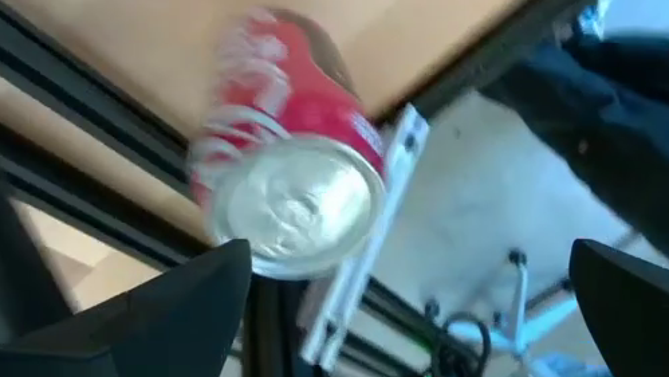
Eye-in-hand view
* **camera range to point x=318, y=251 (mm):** 149
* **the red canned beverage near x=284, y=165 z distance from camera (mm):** 134
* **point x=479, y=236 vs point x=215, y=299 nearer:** point x=215, y=299
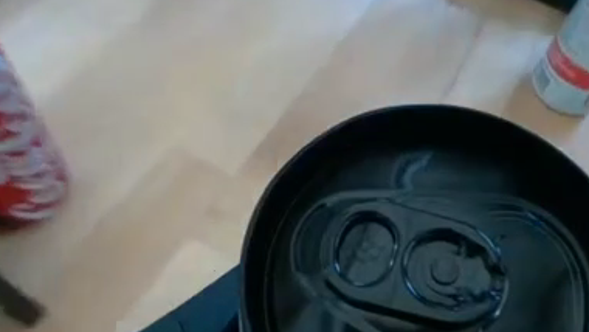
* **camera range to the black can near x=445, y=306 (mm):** 68
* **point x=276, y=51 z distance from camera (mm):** 395
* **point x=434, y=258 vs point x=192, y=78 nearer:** point x=434, y=258
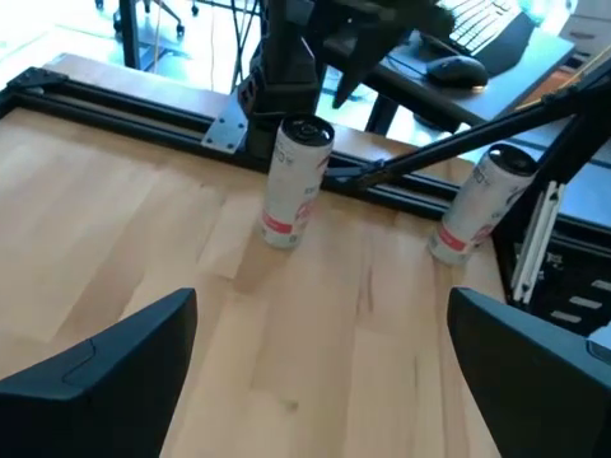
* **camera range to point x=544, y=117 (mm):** 469
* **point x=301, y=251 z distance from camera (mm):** 505
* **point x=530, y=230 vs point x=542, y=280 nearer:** point x=530, y=230
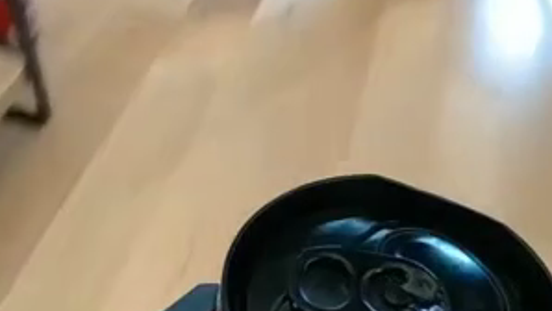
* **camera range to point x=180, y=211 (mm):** 328
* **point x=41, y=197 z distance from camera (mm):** 326
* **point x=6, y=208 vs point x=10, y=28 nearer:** point x=6, y=208
